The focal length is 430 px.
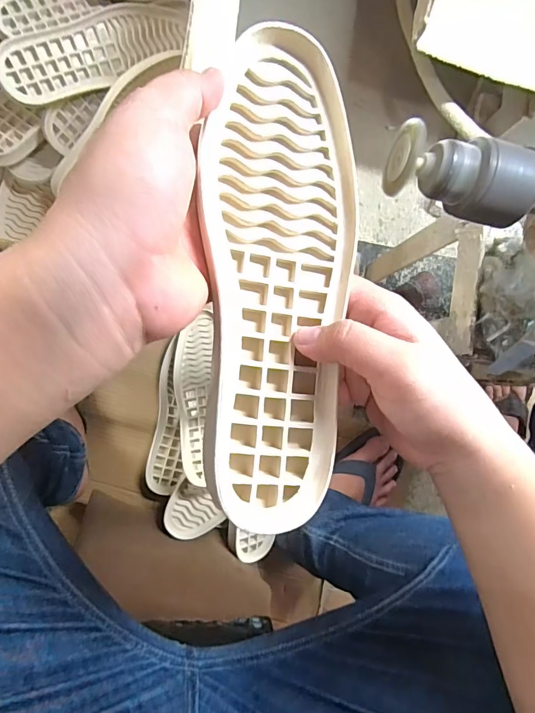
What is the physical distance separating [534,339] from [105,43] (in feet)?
2.14

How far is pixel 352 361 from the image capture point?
234 millimetres

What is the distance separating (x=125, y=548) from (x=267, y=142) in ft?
1.95

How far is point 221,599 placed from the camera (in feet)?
1.99

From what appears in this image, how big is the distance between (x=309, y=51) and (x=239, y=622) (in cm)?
60.4

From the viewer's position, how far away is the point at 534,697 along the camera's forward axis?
25.7 centimetres

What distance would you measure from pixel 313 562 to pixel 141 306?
0.54 m

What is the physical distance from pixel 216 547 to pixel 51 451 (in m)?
0.30

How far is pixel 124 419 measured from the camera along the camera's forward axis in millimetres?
748

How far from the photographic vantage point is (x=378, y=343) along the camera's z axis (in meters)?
0.23

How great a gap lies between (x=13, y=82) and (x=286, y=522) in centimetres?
62.7

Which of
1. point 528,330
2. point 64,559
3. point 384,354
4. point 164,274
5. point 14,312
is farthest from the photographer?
point 528,330

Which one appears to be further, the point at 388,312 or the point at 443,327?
the point at 443,327

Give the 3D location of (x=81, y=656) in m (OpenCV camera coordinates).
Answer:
(-0.140, 0.225, 0.322)

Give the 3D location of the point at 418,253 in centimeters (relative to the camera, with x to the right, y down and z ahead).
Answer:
(22.8, -15.6, 64.8)

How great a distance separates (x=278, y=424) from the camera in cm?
25.7

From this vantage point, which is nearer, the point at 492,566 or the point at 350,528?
the point at 492,566

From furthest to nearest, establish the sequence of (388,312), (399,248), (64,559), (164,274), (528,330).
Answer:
(399,248), (528,330), (64,559), (388,312), (164,274)

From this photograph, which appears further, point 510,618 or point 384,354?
point 510,618

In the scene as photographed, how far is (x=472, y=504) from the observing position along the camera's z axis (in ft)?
0.86

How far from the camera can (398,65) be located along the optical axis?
866 mm

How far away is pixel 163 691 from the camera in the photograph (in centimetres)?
34.6

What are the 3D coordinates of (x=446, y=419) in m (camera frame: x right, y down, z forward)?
(0.096, 0.034, 0.229)
